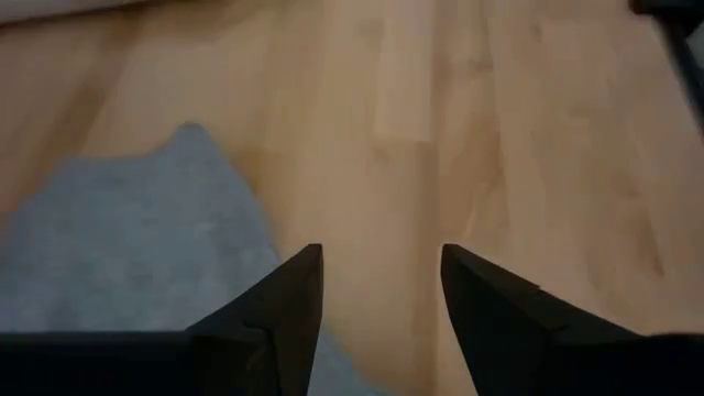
Pixel x=128, y=286 and pixel x=469, y=94: which of them is farther from the lens? Return JSON.
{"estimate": "pixel x=469, y=94"}
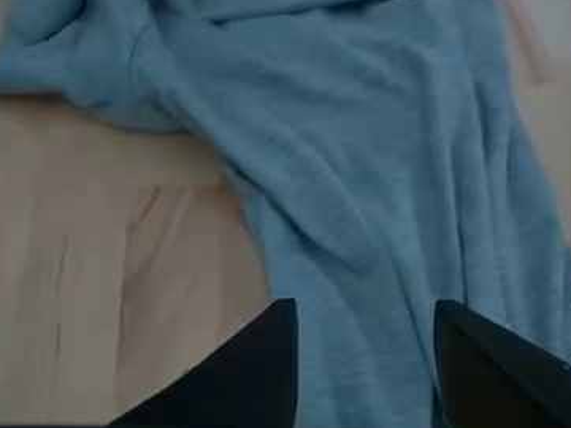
Pixel x=325, y=360 and pixel x=145, y=100: which of them is farther from the lens? Return JSON.
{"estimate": "pixel x=145, y=100"}
